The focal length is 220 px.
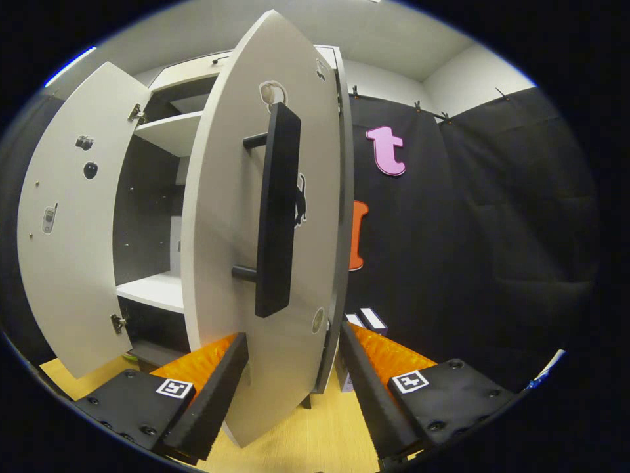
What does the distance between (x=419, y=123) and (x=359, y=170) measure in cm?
52.5

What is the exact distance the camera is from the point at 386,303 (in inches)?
33.25

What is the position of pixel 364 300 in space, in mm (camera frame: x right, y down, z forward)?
(217, 304, 840)

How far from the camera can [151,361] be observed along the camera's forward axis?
30.3 centimetres

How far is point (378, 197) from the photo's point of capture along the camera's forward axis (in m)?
0.84

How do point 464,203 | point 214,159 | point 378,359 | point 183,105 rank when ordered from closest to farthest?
point 378,359 < point 214,159 < point 183,105 < point 464,203

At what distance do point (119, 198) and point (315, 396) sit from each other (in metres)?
0.80

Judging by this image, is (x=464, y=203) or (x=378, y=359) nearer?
(x=378, y=359)

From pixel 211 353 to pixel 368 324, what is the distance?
499 millimetres

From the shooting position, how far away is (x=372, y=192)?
0.84 m

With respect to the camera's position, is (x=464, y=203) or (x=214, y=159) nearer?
(x=214, y=159)

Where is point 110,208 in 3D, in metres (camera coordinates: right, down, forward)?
(-0.419, -0.072, 0.276)

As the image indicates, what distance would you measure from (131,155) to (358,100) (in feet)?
3.33

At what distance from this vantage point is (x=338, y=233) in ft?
1.14

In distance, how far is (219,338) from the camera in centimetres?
13.1

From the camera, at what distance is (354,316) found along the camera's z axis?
595 mm

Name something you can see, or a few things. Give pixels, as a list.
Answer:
- long dark handle [276,209]

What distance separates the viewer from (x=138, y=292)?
12.55 inches
